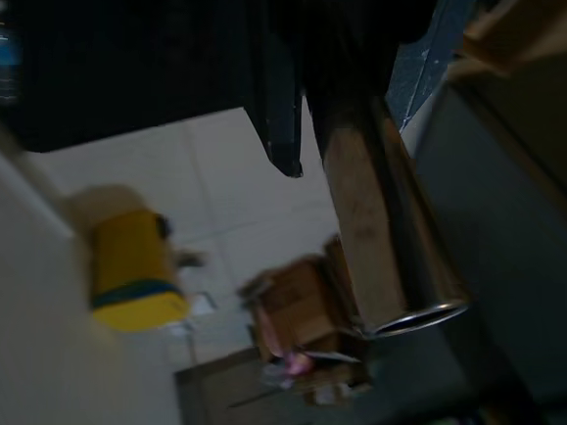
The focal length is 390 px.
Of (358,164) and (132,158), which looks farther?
(132,158)

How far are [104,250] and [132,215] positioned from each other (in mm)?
101

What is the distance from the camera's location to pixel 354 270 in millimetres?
64

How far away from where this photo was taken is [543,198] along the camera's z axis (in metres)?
0.714

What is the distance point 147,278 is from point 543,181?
0.829 metres

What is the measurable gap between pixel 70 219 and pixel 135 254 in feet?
0.506

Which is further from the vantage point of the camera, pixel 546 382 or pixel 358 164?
pixel 546 382

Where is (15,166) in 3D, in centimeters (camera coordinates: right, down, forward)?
(-46.3, -7.9, 66.6)

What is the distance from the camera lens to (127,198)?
35.05 inches

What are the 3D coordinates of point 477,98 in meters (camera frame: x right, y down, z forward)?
(0.429, -0.252, 0.833)

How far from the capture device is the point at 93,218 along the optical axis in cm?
90.8

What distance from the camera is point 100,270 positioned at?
2.839 ft

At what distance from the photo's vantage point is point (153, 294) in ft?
2.695

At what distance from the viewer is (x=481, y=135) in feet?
2.656

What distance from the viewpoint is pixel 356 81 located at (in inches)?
2.71

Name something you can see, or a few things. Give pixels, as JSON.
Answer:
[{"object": "broom handle", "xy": [384, 225]}]

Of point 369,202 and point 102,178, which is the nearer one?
point 369,202

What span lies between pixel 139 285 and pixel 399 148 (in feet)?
2.780
